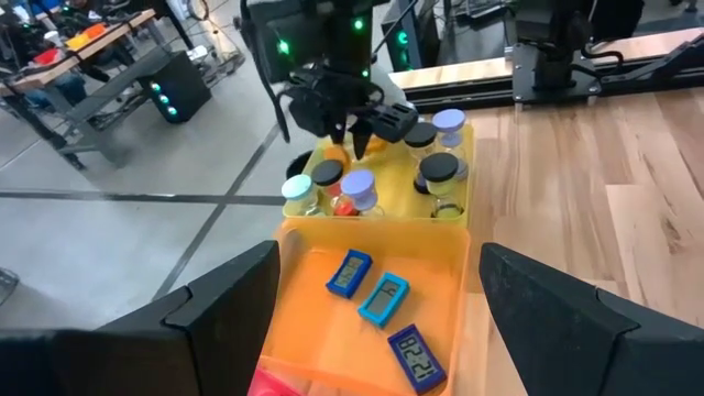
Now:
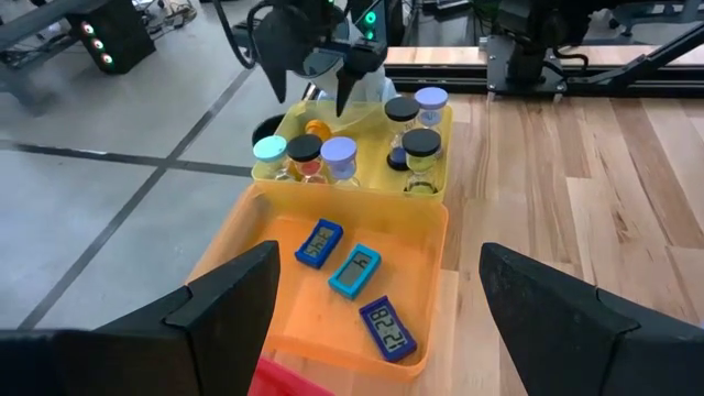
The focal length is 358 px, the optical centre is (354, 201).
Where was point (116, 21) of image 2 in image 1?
[177, 77]
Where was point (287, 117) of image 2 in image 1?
[315, 153]
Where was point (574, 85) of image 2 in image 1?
[610, 84]
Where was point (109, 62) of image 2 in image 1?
[174, 113]
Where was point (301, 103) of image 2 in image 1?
[328, 138]
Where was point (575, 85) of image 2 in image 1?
[611, 84]
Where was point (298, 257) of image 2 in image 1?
[329, 288]
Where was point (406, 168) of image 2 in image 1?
[429, 193]
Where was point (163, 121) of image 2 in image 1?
[221, 160]
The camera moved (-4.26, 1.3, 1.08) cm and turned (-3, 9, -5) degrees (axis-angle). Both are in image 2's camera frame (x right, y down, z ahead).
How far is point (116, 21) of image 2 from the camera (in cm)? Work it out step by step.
Match in image 1: (177, 77)
Lens distortion: small
Corrected for the turn = (177, 77) rotated by (3, -9, 5) degrees = (110, 23)
Disparity in x = 110 − 116 = -6 px, too small to triangulate
Estimated depth ≈ 288.4 cm
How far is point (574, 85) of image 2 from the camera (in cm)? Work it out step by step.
Match in image 1: (610, 84)
Lens distortion: small
Corrected for the turn = (610, 84) rotated by (3, -9, 5) degrees = (545, 94)
Disparity in x = 545 − 574 = -29 px
Pixels from centre = 545 − 354 = 191 px
Depth = (focal length × move right − pixels from centre × move ahead) ÷ disparity = (358 × (-4.26) − 191 × 1.08) ÷ (-29) = (-1525.08 − 206.28) ÷ (-29) = -1731.36 ÷ (-29) = 59.7 cm
